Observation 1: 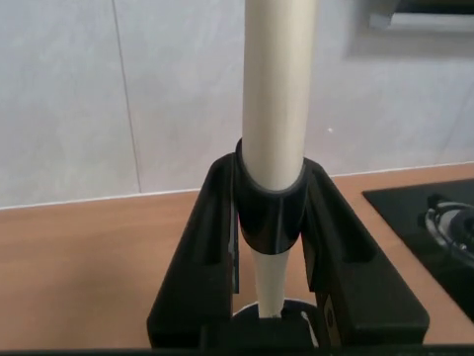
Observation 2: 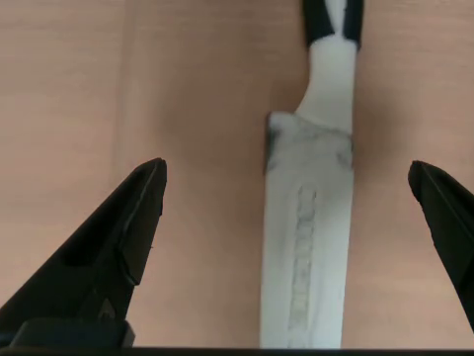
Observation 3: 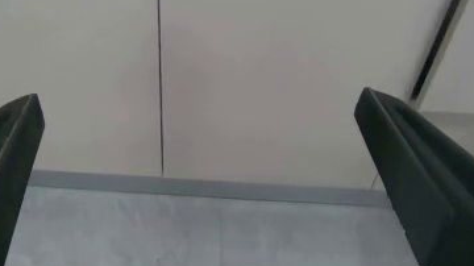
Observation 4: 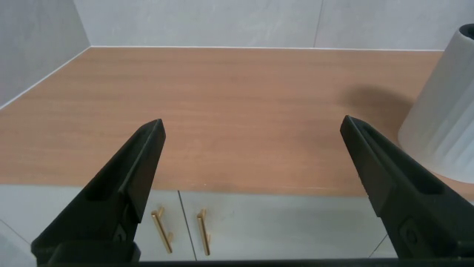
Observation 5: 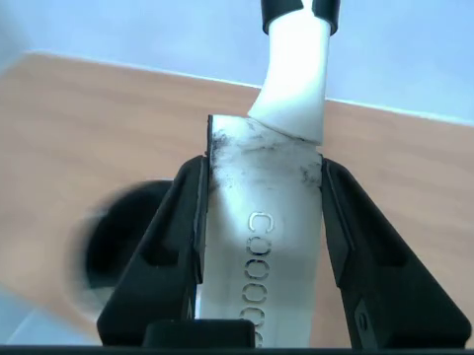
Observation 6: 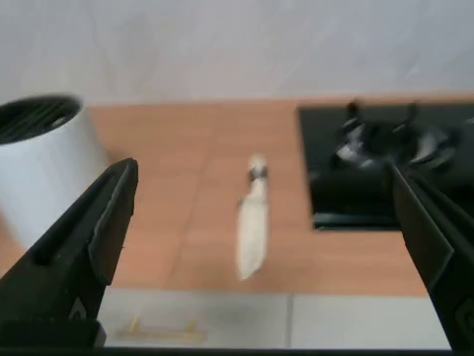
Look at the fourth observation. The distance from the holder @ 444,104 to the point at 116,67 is 773 mm.
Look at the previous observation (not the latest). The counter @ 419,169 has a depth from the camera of 561 mm.
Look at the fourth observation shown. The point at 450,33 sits 787 mm from the camera.
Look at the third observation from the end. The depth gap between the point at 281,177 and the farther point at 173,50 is 424 mm.
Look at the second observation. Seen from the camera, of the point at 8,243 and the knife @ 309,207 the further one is the point at 8,243.
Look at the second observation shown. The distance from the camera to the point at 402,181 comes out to 168 mm.
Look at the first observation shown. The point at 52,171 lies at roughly 511 mm from the camera.
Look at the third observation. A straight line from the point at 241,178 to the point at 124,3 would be 442 mm long.
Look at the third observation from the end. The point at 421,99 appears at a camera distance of 399 mm.
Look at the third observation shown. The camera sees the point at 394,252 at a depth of 953 mm.
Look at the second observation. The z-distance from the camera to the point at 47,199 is 189 mm.
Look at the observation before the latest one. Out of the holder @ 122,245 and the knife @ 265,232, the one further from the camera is the holder.
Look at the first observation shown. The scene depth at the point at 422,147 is 664 mm.
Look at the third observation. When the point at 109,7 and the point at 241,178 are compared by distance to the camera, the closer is the point at 109,7.
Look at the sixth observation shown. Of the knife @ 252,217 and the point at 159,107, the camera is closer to the knife @ 252,217.
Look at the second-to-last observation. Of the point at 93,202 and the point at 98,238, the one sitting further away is the point at 93,202.
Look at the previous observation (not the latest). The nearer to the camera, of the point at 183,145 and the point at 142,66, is the point at 183,145.
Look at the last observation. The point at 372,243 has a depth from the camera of 447 mm.
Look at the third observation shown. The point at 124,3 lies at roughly 613 mm from the camera.
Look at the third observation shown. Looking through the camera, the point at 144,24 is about 639 mm away.
